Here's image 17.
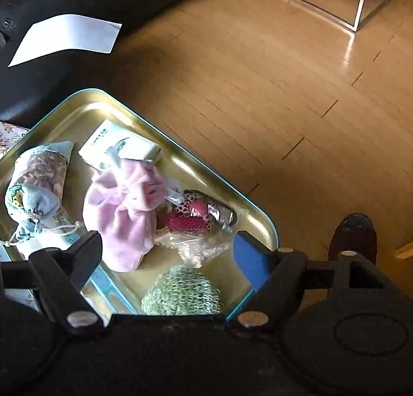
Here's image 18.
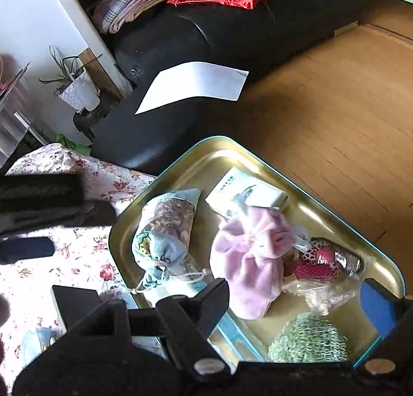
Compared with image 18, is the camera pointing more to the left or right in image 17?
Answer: Right
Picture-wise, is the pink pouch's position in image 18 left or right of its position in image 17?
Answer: Right
